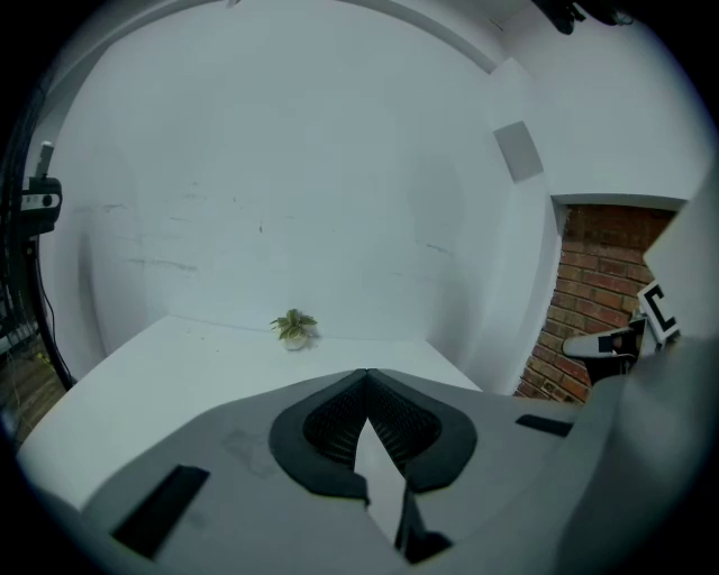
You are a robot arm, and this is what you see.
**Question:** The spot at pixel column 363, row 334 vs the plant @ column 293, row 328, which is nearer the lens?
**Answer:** the plant @ column 293, row 328

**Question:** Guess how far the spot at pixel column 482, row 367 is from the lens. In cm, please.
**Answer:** about 57.3 cm

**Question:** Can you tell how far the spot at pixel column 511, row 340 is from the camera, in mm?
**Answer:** about 488 mm

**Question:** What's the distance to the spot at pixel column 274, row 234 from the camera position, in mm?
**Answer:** about 343 mm

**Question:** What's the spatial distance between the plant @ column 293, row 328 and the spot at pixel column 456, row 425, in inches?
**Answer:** about 13.4 in

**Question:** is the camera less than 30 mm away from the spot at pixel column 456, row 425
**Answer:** no

